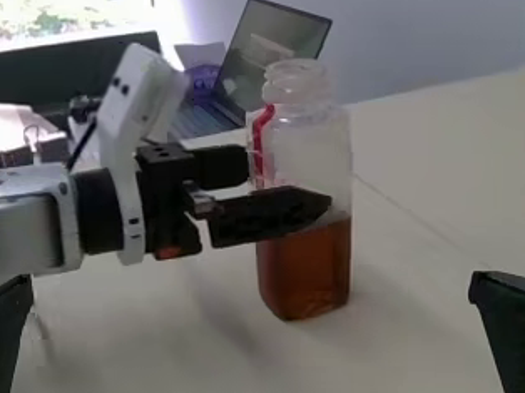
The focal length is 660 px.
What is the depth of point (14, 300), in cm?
9.9
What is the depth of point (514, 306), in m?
0.090
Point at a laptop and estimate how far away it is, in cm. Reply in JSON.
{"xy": [273, 32], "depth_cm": 108.5}
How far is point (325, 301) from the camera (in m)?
0.415
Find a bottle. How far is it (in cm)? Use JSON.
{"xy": [300, 136], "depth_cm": 34.4}
